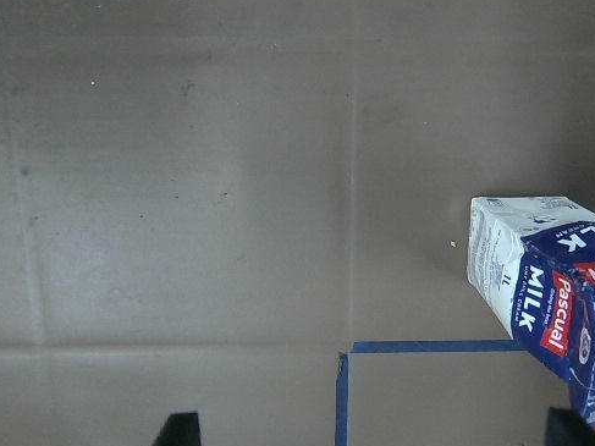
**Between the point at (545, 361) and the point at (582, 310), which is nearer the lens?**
point at (582, 310)

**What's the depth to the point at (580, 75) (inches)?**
16.1

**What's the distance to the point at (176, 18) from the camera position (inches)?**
16.1

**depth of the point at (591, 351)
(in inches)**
10.4

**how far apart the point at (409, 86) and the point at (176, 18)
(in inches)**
6.9

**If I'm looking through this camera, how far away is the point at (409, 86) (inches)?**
16.3

